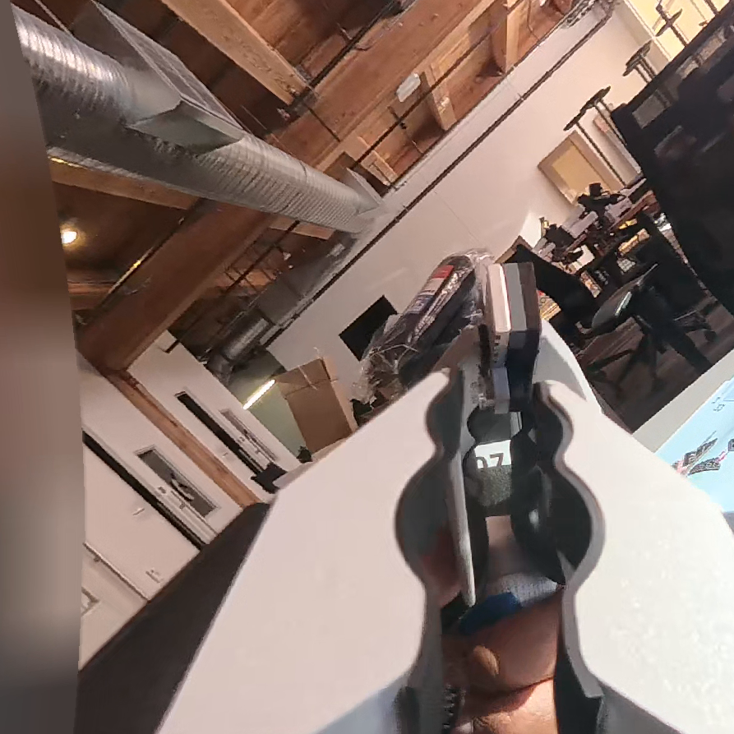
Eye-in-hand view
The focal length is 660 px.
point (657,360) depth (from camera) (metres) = 3.53
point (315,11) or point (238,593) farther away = point (315,11)
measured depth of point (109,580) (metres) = 4.83
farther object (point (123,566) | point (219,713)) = point (123,566)
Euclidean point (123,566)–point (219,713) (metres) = 5.42
